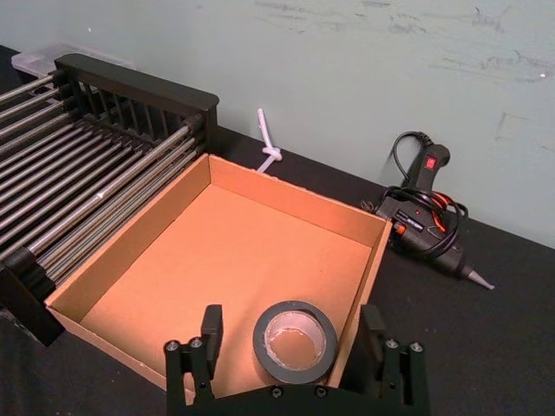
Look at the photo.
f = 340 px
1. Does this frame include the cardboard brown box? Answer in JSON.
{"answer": true}
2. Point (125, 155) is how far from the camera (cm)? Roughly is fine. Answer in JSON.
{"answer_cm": 40}
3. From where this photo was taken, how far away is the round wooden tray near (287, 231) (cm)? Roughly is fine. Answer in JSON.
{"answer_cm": null}
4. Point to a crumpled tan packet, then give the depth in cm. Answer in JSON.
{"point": null, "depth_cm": null}
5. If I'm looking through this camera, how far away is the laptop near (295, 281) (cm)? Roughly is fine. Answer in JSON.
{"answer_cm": null}
